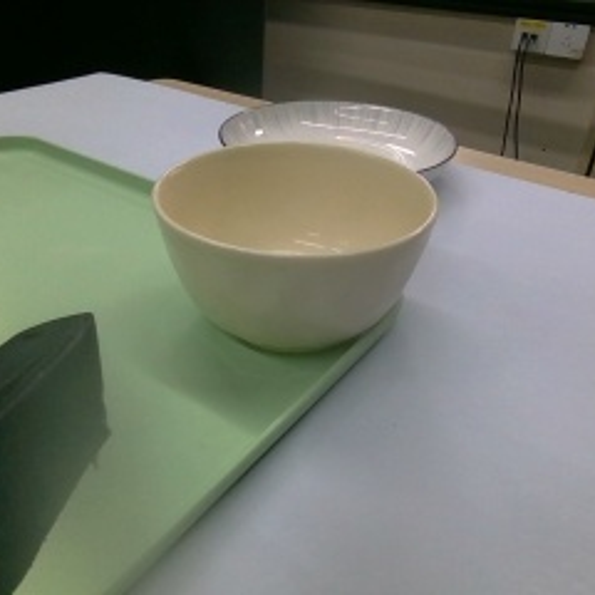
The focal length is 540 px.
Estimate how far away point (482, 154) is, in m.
0.535
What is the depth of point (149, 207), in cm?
35.4
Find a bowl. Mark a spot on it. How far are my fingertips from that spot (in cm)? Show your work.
Where the fingertips would meet: at (351, 328), depth ≈ 11.2 cm
Bowl: at (296, 219), depth ≈ 29.2 cm
Ahead = object depth − fingertip depth = 29.2 − 11.2 = 18.0 cm
Right of the fingertips ≈ -1.6 cm
Down from the fingertips ≈ -4.9 cm
Straight-line distance = √(ahead² + right² + down²) = √(18.0² + (-1.6)² + (-4.9)²) = 18.7 cm
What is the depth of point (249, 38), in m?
1.477
